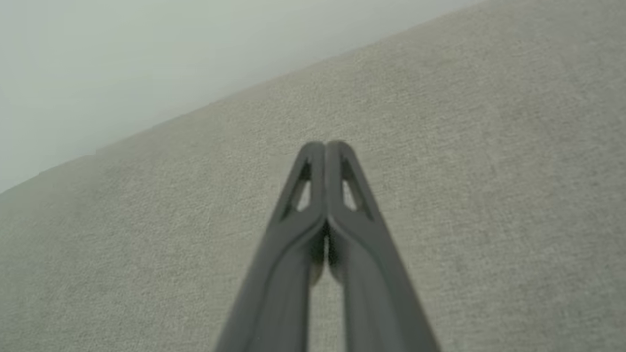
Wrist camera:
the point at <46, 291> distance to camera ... 14.8 in
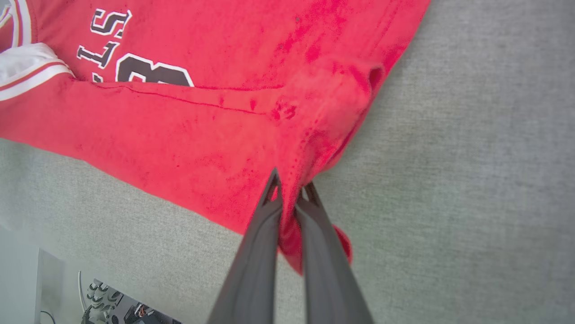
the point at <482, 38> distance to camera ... 4.2 in
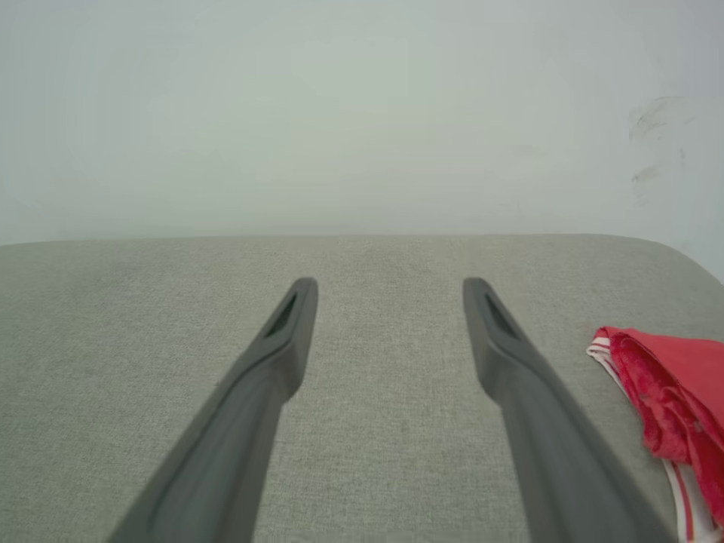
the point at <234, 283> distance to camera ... 16.0 in
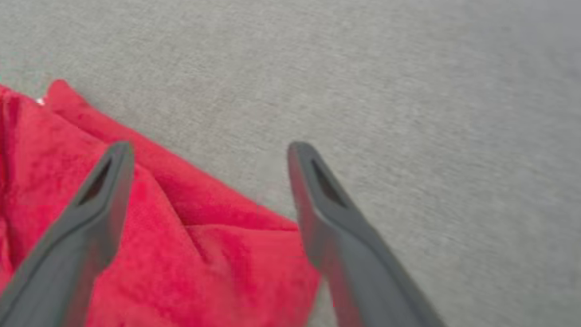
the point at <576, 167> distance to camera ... 9.6 in
